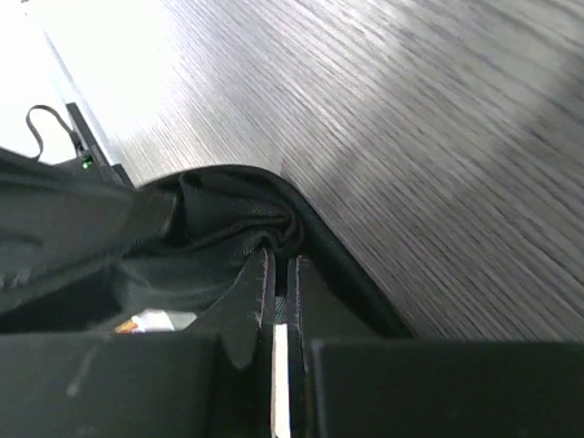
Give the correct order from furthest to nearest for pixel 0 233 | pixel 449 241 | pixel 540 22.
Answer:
pixel 0 233, pixel 449 241, pixel 540 22

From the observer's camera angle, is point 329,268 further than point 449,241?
Yes

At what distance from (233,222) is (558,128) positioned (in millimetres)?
94

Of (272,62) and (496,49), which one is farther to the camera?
(272,62)

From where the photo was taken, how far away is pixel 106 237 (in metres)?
0.132

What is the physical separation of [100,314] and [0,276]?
0.115 ft

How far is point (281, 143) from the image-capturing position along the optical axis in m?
0.144

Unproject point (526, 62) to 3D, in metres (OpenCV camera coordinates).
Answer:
(0.032, -0.022, 0.069)

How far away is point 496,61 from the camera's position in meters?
0.073

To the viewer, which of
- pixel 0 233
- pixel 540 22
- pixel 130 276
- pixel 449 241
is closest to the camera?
pixel 540 22

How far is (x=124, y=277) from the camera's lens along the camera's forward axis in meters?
0.150

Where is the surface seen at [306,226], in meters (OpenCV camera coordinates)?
(0.004, 0.002, 0.143)

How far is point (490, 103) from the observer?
0.252ft

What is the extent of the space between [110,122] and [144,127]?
0.109 metres

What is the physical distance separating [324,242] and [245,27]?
0.062 metres

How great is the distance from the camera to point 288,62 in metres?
0.124

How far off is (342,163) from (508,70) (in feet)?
0.175

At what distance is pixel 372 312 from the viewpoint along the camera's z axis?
128mm

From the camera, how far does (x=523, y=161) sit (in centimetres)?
7.5

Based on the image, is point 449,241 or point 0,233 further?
point 0,233

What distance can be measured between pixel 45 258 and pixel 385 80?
3.62 inches

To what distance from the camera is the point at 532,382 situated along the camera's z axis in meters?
0.033

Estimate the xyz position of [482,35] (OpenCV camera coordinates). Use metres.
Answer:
(0.028, -0.027, 0.073)
